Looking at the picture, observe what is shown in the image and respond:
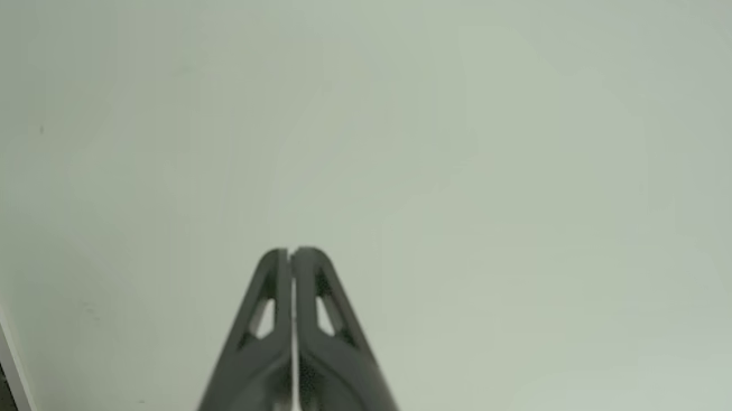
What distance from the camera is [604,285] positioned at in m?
0.805

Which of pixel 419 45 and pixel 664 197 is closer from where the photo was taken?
pixel 419 45

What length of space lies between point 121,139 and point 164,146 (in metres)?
0.052

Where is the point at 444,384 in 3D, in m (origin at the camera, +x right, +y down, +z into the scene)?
(0.122, 0.282, 0.877)

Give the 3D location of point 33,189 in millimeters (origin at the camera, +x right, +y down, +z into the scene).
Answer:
(-425, -21, 646)

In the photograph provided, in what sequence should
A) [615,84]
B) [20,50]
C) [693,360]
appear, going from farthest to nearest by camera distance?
[693,360]
[615,84]
[20,50]

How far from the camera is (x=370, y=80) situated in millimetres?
632

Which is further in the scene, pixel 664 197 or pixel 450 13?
pixel 664 197

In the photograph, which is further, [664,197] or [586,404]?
[586,404]

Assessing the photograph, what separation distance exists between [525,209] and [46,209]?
621 millimetres

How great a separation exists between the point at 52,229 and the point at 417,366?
1.873ft

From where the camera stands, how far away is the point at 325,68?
62.0cm

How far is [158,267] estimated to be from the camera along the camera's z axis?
28.46 inches

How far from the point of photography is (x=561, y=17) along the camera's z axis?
622mm

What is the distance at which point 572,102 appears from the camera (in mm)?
670

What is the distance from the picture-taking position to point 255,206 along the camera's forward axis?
0.692 meters

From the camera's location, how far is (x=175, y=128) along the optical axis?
63.1 centimetres

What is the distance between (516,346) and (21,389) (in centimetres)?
78.3

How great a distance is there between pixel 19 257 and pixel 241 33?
441mm

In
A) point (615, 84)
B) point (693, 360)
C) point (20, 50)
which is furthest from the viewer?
point (693, 360)

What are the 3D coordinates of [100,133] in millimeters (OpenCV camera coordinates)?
(-318, -88, 622)

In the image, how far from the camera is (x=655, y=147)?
706mm

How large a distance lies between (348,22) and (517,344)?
1.750 feet
